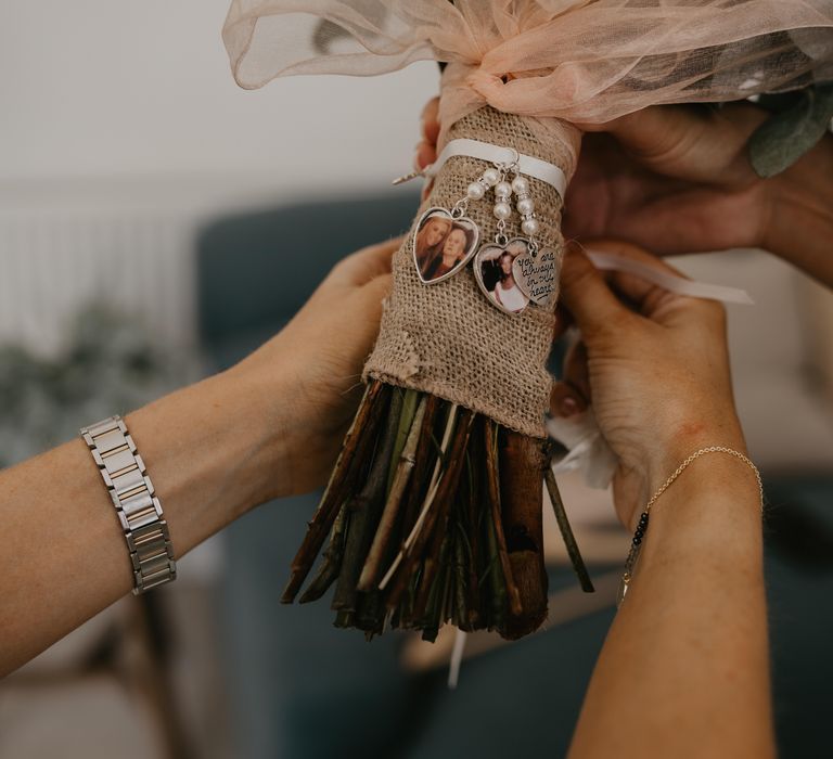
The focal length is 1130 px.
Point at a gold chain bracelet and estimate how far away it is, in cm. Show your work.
Position in the image: (658, 493)
Endpoints: (617, 604), (732, 448)
Apparent size = √((732 - 617)² + (604 - 448)²) = 194 px
True size ≈ 6.2 cm
Depth = focal length × true size / apparent size = 1130 × 6.2 / 194 = 36.1 cm
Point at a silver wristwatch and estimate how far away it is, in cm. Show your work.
Position in the image: (133, 503)
Endpoints: (105, 419), (162, 583)
Apparent size = √((162 - 105)² + (583 - 419)²) = 174 px
True size ≈ 5.7 cm
Depth = focal length × true size / apparent size = 1130 × 5.7 / 174 = 37.0 cm
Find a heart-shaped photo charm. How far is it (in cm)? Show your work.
Position in the image: (443, 244)
Endpoints: (423, 282), (460, 216)
Apparent size = √((460 - 423)² + (282 - 216)²) = 76 px
True size ≈ 2.3 cm
Depth = focal length × true size / apparent size = 1130 × 2.3 / 76 = 34.2 cm
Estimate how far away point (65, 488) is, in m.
0.366
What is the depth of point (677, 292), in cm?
41.3
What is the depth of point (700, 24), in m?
0.347
